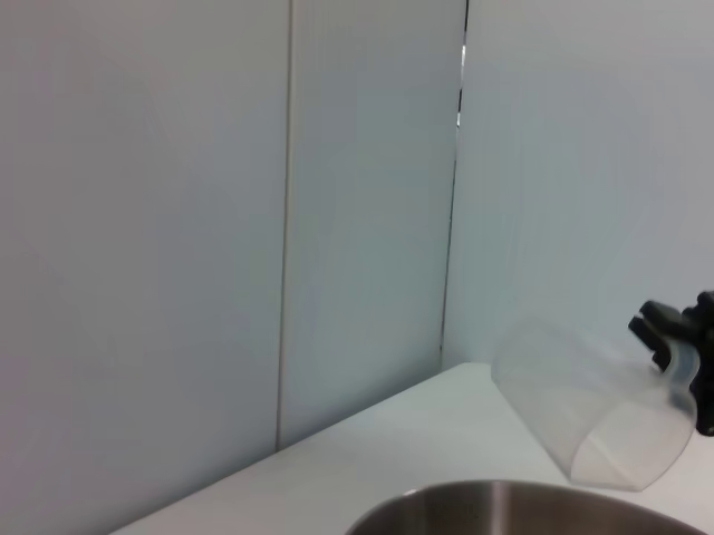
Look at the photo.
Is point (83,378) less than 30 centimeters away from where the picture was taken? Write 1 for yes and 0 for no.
0
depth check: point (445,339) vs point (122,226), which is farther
point (445,339)
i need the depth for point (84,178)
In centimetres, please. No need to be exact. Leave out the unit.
45
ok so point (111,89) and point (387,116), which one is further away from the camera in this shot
point (387,116)
